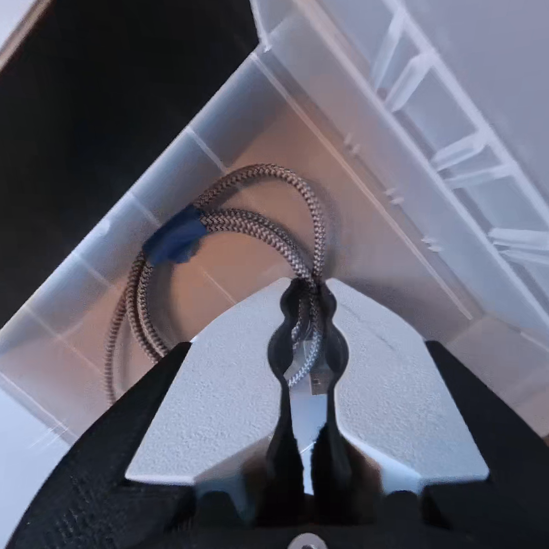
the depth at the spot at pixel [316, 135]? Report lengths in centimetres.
~13.8 cm
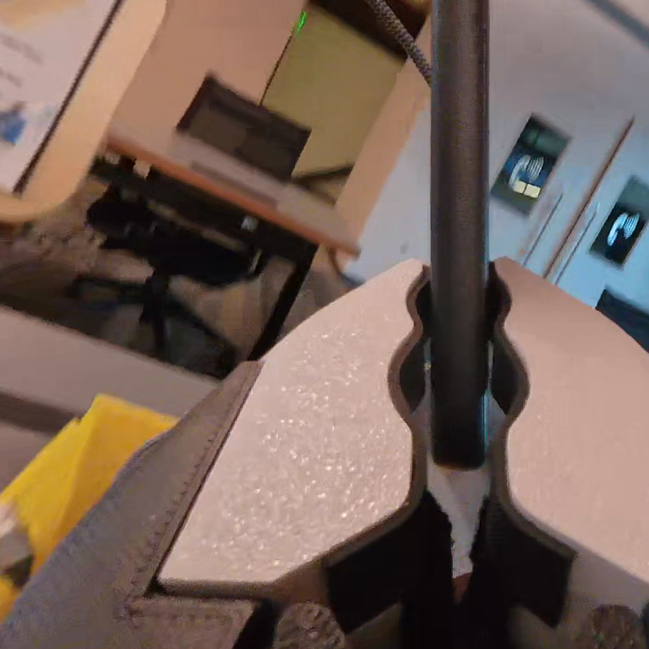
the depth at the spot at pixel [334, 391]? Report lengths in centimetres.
~9.1 cm
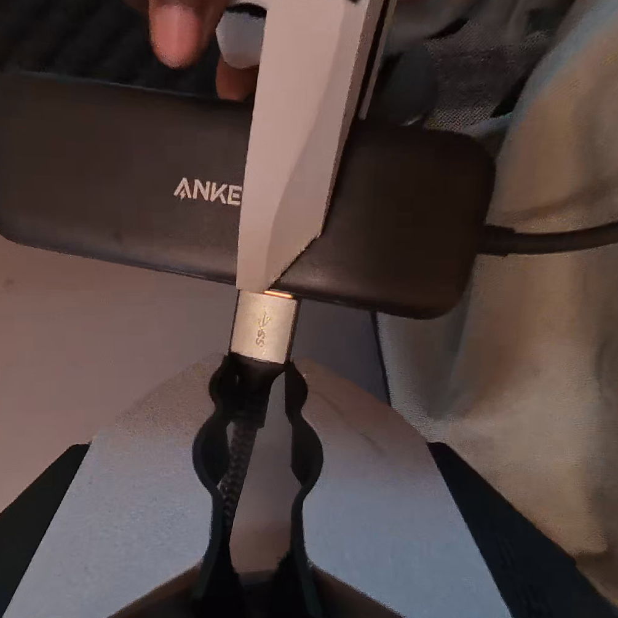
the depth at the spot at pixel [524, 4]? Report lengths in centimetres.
~27.9 cm
